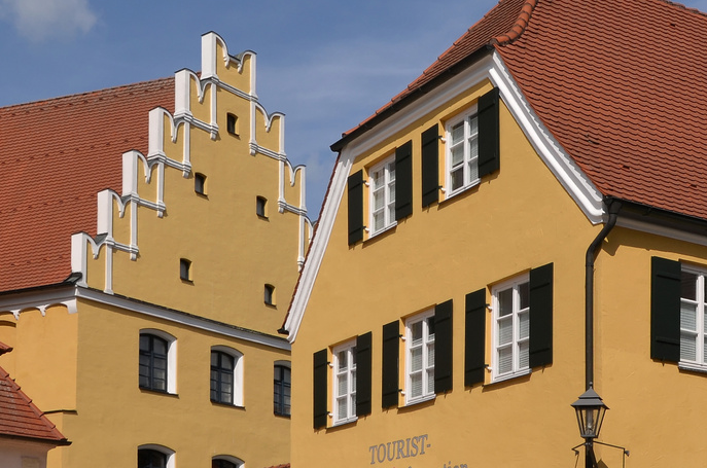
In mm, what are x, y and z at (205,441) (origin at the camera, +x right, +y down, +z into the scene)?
(-3519, 4943, 37415)

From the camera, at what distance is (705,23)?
2591 cm

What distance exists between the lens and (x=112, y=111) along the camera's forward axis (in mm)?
40316

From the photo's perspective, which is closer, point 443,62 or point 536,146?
point 536,146

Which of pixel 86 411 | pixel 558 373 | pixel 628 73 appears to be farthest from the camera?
pixel 86 411

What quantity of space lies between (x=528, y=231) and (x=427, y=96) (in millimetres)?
3530

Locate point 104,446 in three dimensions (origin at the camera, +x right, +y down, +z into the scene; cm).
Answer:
(-547, 468, 3462)

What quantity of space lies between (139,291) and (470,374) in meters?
16.1

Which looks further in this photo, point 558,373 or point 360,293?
point 360,293

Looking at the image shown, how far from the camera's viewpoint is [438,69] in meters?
24.2

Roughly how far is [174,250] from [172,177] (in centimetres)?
176

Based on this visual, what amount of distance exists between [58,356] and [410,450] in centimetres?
1402

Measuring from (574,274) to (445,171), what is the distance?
4.03 meters

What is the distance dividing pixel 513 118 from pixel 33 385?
17521 millimetres

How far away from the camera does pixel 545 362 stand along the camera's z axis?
1953cm

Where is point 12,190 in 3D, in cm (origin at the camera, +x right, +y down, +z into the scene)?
(-850, -108, 3939)

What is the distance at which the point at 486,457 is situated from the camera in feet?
68.1

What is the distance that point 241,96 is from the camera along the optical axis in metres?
39.8

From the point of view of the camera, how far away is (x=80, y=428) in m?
34.1

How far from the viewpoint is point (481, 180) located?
21.5m

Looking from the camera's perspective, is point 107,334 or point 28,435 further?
point 107,334

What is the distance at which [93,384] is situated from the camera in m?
34.6

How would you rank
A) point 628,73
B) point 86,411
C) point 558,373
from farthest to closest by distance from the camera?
point 86,411, point 628,73, point 558,373
